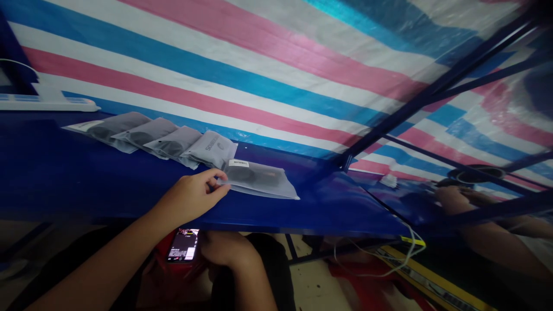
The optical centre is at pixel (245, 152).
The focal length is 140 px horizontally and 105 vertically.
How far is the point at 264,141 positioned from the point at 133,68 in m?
0.53

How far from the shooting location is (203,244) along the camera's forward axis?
264 mm

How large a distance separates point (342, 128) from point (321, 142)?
110 mm

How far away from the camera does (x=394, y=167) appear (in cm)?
75.6

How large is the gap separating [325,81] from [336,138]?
29.0cm

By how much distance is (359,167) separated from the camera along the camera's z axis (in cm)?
74.6

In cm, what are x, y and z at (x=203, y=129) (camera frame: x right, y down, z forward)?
(-16.9, -12.1, 54.0)

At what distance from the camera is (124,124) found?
332 millimetres

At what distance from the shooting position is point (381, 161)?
28.65 inches

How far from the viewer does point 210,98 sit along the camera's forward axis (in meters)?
0.46

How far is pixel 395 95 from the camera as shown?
0.44m

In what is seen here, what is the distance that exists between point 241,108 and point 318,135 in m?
0.35

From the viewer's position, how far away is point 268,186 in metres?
0.30

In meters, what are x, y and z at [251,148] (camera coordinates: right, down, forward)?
(0.030, -0.027, 0.661)

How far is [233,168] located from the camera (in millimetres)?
312

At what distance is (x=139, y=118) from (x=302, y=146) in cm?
61.6

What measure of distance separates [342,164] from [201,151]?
2.148 ft

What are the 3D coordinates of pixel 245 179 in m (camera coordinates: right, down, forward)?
(-0.001, 0.079, 0.298)
